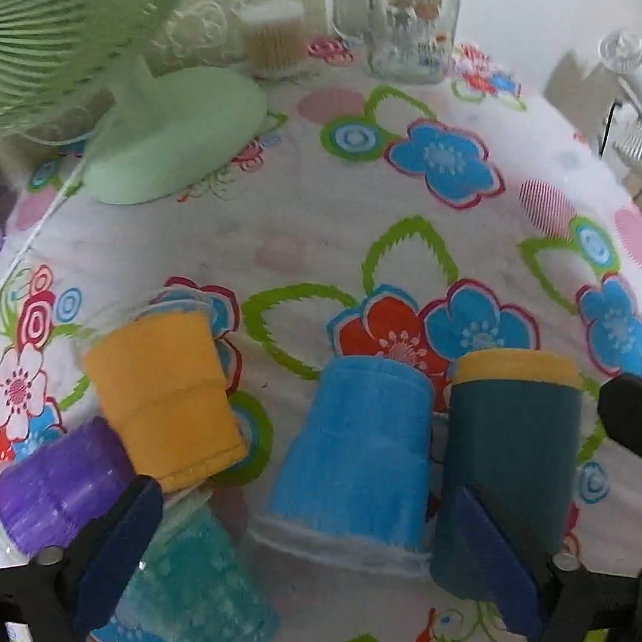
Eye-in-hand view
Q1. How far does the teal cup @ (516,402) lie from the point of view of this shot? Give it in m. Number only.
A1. 0.131

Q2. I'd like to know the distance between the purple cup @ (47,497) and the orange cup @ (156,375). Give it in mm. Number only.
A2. 84

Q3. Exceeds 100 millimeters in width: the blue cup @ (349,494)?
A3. No

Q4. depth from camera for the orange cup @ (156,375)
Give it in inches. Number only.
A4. 5.7

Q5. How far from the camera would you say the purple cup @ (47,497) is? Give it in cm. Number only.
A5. 13.7

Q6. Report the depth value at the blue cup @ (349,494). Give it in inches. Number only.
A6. 4.7

